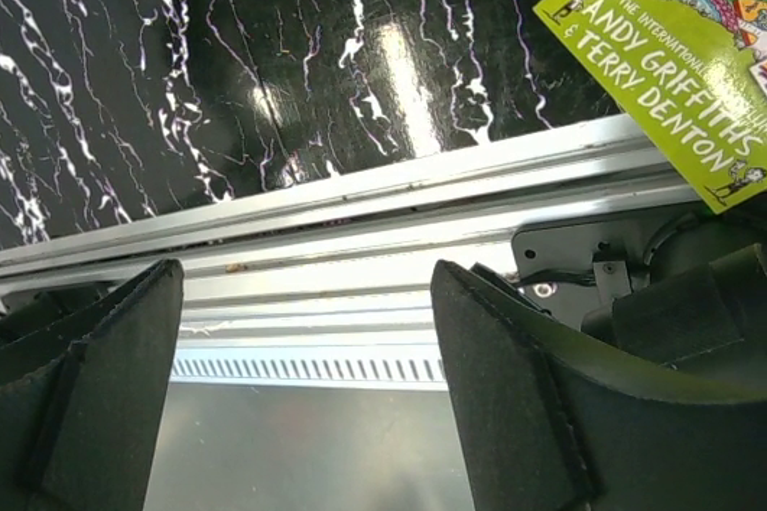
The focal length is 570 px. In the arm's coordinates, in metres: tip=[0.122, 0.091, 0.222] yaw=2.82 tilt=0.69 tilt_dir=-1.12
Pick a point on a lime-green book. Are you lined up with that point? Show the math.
Lime-green book: at (663, 10)
Where the gripper would land if lowered straight down: (497, 107)
Gap right in the image ≈ 0.072 m
Gap up in the image ≈ 0.057 m
Image right, in the arm's axes = (cos(yaw), sin(yaw)) = (cos(2.82), sin(2.82)) = (-0.949, 0.316)
Image up, in the arm's axes = (-sin(yaw), cos(yaw)) = (-0.316, -0.949)
Move = gap right × image right + gap up × image up = 0.072 × (-0.949, 0.316) + 0.057 × (-0.316, -0.949) = (-0.086, -0.031) m
Target = tip + move = (0.122, 0.091) + (-0.086, -0.031) = (0.036, 0.060) m
Length of the move = √((-0.086)² + (-0.031)²) = 0.091 m
Lined up (within 0.02 m)? 0.091 ≥ 0.02, so no
